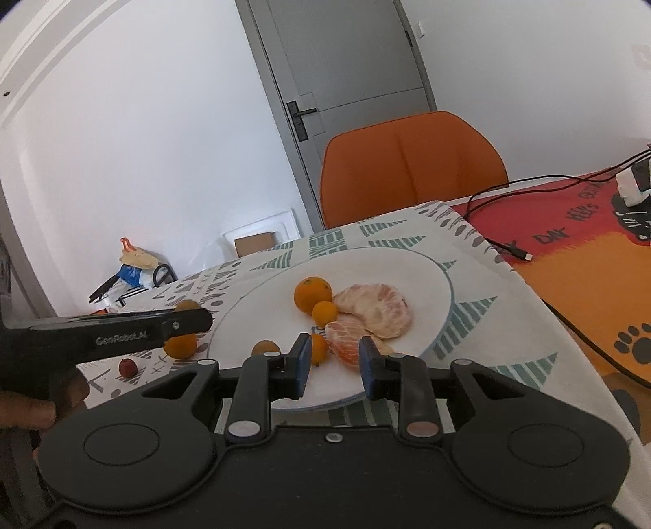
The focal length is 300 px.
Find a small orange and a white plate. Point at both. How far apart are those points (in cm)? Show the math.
Small orange: at (313, 291), depth ≈ 28.4 cm
White plate: at (265, 315), depth ≈ 29.5 cm
Gap across the image ≈ 5.5 cm
Depth gap = 29.5 - 28.4 = 1.1 cm
Distance = √(gap across the image² + depth gap²) = √(5.5² + 1.1²) = 5.6 cm
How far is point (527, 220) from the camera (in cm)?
35.1
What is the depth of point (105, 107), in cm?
135.2
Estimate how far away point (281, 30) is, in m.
1.27
